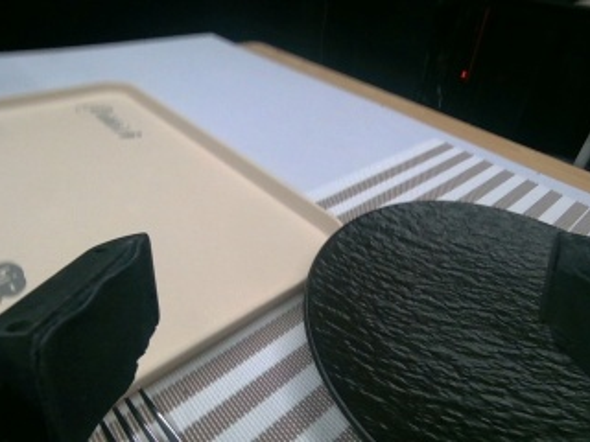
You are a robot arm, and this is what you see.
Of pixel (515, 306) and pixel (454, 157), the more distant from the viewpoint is pixel (454, 157).
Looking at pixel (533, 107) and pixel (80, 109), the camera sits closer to pixel (80, 109).
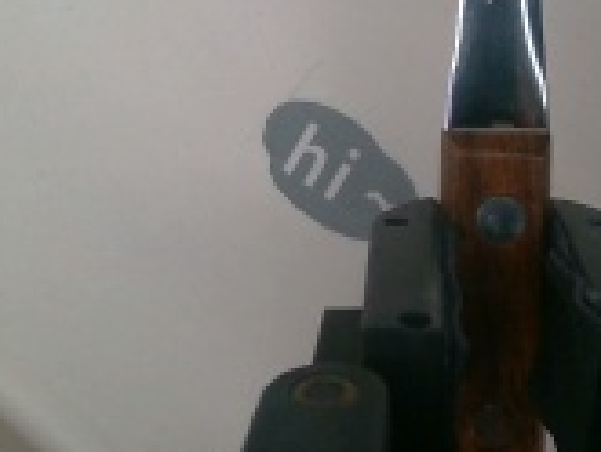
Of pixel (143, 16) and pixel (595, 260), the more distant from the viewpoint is pixel (143, 16).
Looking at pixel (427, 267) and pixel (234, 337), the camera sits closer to pixel (427, 267).
